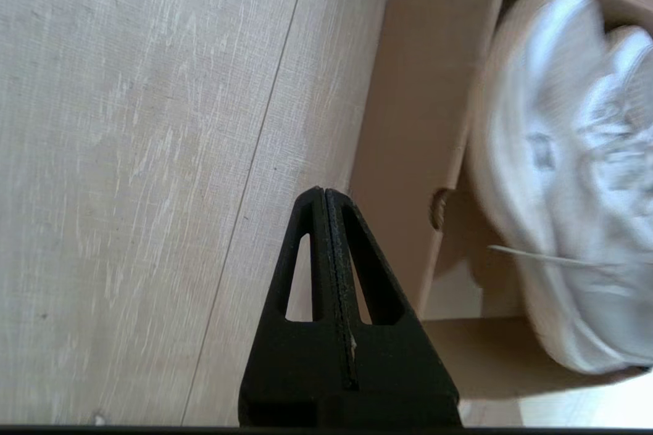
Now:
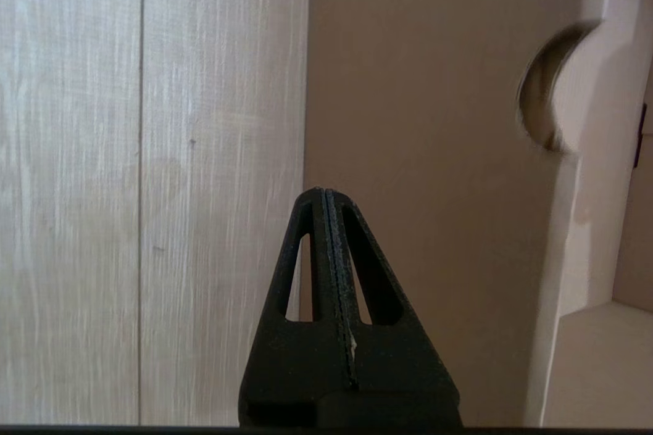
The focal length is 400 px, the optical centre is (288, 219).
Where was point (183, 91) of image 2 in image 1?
[277, 144]
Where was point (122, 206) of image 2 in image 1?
[235, 193]
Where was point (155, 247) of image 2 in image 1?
[245, 216]
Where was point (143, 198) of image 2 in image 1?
[246, 191]
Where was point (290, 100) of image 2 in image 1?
[330, 156]
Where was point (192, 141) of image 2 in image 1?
[275, 169]
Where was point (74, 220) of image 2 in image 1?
[213, 195]
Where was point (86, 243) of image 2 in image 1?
[215, 206]
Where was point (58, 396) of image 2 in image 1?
[183, 276]
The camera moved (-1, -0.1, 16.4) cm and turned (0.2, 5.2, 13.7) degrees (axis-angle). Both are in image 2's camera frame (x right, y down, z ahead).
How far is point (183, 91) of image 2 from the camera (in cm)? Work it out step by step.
In image 1: (277, 144)
Lens distortion: small
Without the rotation = (277, 144) rotated by (-0.2, -5.2, -13.7) degrees = (223, 154)
Parallax in y = 154 - 91 = 63 px
Pixels from centre = 154 - 219 = -65 px
Depth = (focal length * move down - pixels from centre * move ahead) / parallax = (400 * (-0.1) - (-65) * 16.4) / 63 = (-40 - (-1066)) / 63 = 1026 / 63 = 16.3 cm
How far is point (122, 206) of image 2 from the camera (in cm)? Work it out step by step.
In image 1: (235, 193)
Lens distortion: small
Without the rotation = (235, 193) rotated by (-0.2, -5.2, -13.7) degrees = (193, 212)
Parallax in x = 193 - 122 = 71 px
Pixels from centre = 193 - 288 = -95 px
Depth = (focal length * move right - pixels from centre * move ahead) / parallax = (400 * (-1) - (-95) * 16.4) / 71 = (-400 - (-1558)) / 71 = 1158 / 71 = 16.3 cm
